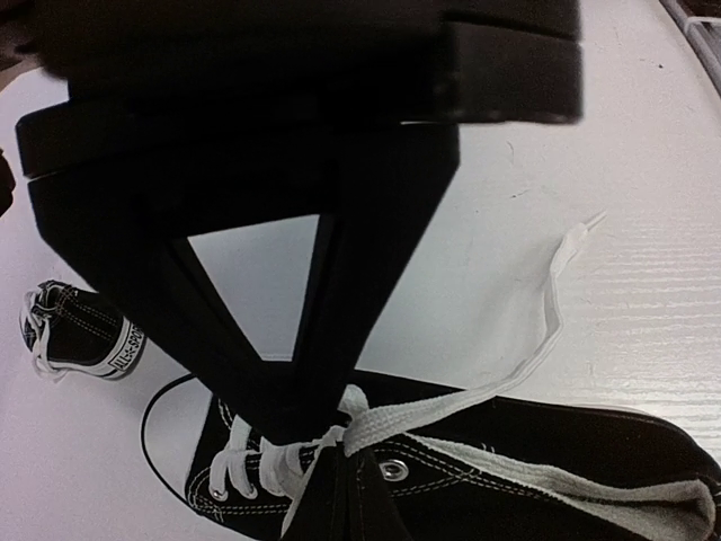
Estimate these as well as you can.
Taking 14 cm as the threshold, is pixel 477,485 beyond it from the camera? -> No.
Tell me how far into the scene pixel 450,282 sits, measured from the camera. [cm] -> 18.1
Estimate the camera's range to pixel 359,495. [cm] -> 6.9
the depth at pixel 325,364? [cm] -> 8.2
